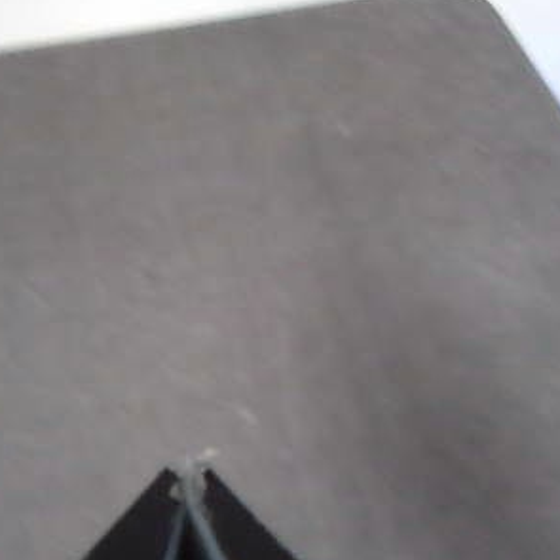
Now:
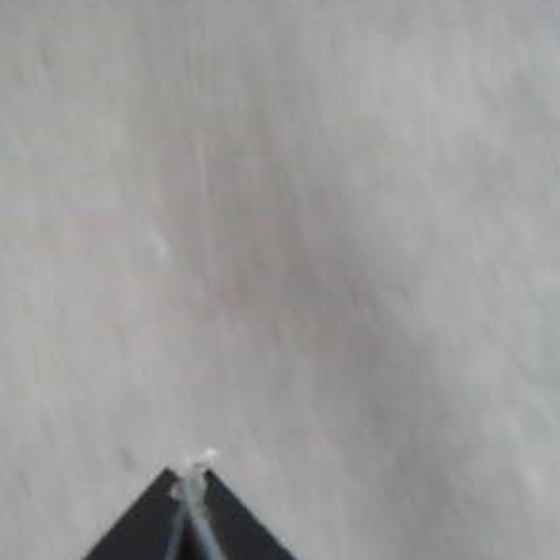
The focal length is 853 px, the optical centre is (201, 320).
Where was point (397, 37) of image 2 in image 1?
[450, 231]
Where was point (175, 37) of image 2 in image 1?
[255, 251]
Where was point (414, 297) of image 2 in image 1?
[488, 450]
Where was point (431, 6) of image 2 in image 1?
[480, 203]
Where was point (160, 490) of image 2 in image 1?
on the gripper
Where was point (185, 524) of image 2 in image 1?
on the gripper
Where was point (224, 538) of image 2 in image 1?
on the gripper
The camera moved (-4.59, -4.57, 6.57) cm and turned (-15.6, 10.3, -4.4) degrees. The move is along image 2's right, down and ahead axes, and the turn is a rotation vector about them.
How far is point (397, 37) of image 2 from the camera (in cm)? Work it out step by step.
In image 1: (450, 231)
Lens distortion: small
With the camera's turn undone = (450, 231) rotated by (15.6, -10.3, 4.4) degrees = (315, 6)
Disparity in x = 315 - 397 = -82 px
Pixels from centre = 315 - 201 = 114 px
Depth = (focal length * move right - pixels from centre * move ahead) / disparity = (853 * (-4.59) - 114 * 6.57) / (-82) = (-3915.27 - 748.98) / (-82) = -4664.25 / (-82) = 56.9 cm
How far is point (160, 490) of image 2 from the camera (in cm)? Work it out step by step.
In image 1: it moves with the camera, so can't triangulate
Estimated depth ≈ 11.7 cm
